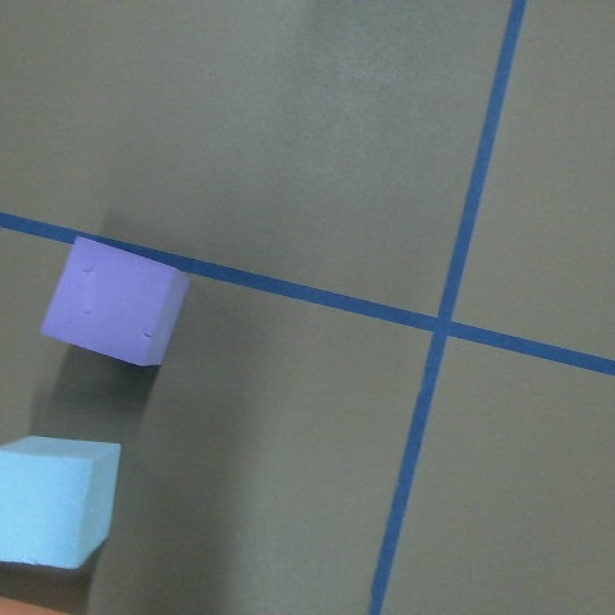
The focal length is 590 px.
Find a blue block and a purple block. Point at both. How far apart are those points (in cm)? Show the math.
Blue block: pixel (49, 487), depth: about 32.2 cm
Purple block: pixel (117, 300), depth: about 34.2 cm
Offset in the image plane: about 10.7 cm
Depth offset = 34.2 - 32.2 = 2.0 cm
Straight-line distance = sqrt(offset in the image plane^2 + depth offset^2) = sqrt(10.7^2 + 2.0^2) = 10.9 cm
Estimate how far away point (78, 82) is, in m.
0.414
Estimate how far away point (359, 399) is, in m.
0.403
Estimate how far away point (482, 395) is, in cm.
40.7
